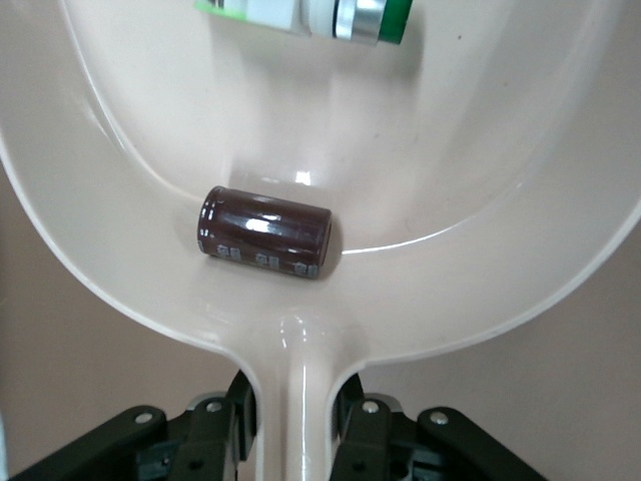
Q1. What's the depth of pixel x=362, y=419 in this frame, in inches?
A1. Depth: 4.4 inches.

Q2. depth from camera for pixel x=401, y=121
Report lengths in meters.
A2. Roughly 0.161 meters.

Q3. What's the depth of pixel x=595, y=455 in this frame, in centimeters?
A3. Its depth is about 25.1 centimeters.

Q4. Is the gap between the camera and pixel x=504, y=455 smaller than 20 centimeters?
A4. yes

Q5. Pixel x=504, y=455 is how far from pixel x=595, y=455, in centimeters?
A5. Close to 22.1 centimeters.

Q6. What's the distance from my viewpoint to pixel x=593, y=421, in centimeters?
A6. Its depth is about 24.7 centimeters.

